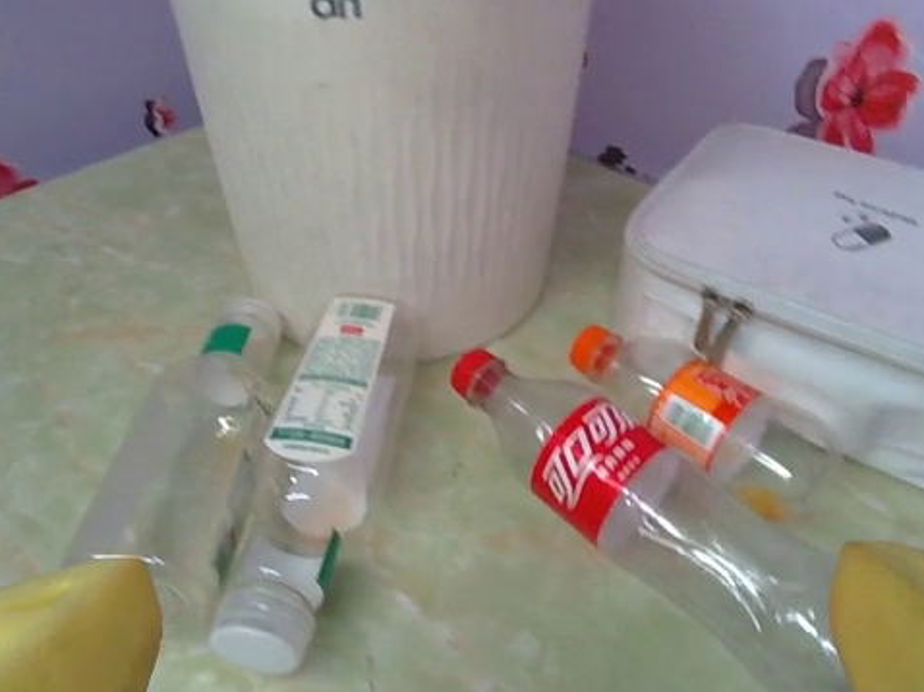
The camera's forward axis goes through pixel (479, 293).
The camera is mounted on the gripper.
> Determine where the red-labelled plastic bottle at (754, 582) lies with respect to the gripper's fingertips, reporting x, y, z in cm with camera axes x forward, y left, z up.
(22.8, -11.7, -8.8)
